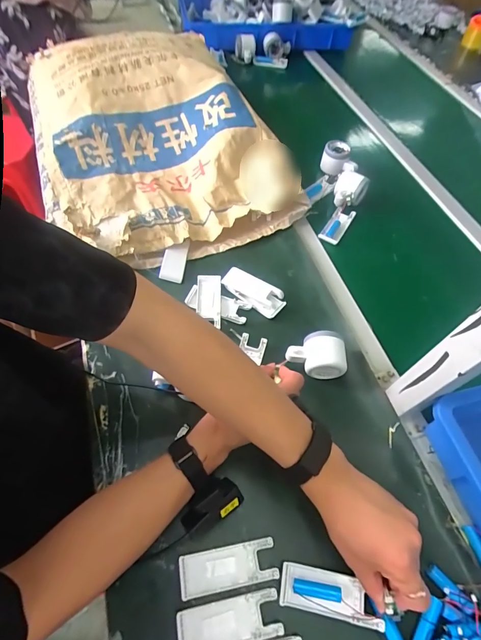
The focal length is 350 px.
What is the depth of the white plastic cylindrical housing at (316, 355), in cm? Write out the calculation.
Edges: (285, 355), (346, 355)
Actual span ≈ 8.8 cm
Span in pixels = 346 - 285 = 61 px
Depth = focal length * actual span / span in pixels = 350 * 8.8 / 61 = 50.5 cm
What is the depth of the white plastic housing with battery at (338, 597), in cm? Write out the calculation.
Edges: (279, 592), (383, 620)
Actual span ≈ 11.4 cm
Span in pixels = sqrt((383 - 279)^2 + (620 - 592)^2) = 108 px
Depth = focal length * actual span / span in pixels = 350 * 11.4 / 108 = 36.9 cm
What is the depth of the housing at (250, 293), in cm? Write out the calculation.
Edges: (228, 271), (282, 309)
Actual span ≈ 11.1 cm
Span in pixels = sqrt((282 - 228)^2 + (309 - 271)^2) = 66 px
Depth = focal length * actual span / span in pixels = 350 * 11.1 / 66 = 58.9 cm
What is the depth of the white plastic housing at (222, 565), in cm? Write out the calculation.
Edges: (180, 591), (278, 569)
Actual span ≈ 10.9 cm
Span in pixels = sqrt((278 - 180)^2 + (591 - 569)^2) = 100 px
Depth = focal length * actual span / span in pixels = 350 * 10.9 / 100 = 38.1 cm
